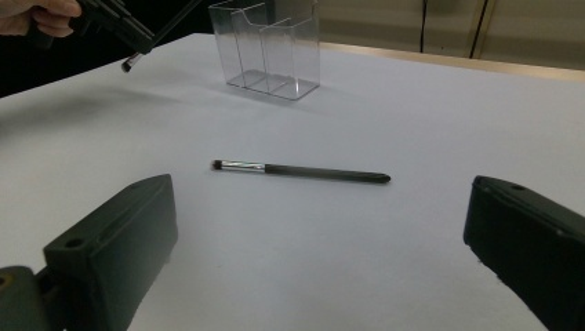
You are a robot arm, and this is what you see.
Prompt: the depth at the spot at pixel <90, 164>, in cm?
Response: 29.0 centimetres

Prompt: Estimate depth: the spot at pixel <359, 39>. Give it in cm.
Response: 153.4 centimetres

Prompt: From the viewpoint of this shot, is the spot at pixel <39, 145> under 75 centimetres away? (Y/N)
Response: Y

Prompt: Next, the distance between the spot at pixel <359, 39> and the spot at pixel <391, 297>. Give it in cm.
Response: 157.5 centimetres

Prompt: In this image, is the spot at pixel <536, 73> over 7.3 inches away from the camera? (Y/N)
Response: Y

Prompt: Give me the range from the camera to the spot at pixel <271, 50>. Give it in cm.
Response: 33.6 centimetres

